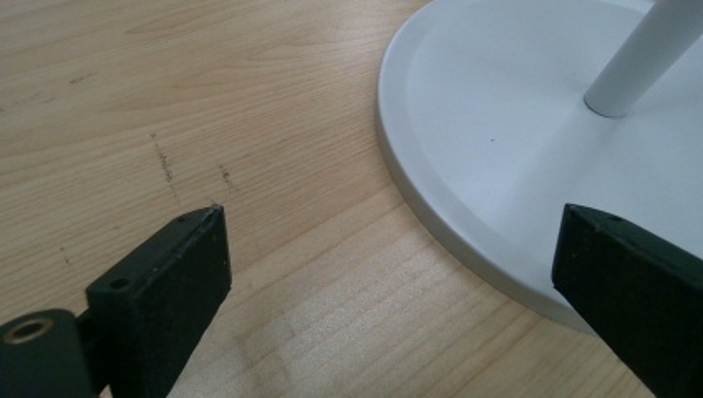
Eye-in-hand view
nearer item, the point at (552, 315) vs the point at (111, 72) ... point at (552, 315)
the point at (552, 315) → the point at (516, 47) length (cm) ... 13.5
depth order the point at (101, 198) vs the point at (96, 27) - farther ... point at (96, 27)
